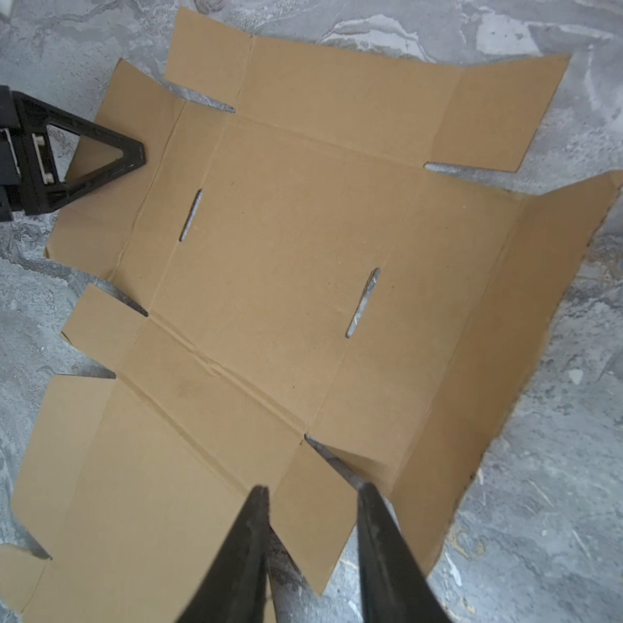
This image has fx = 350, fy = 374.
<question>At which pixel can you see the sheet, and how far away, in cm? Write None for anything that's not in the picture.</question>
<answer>(284, 218), 22.4 cm</answer>
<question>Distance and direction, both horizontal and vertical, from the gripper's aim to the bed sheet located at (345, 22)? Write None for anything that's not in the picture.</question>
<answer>None</answer>
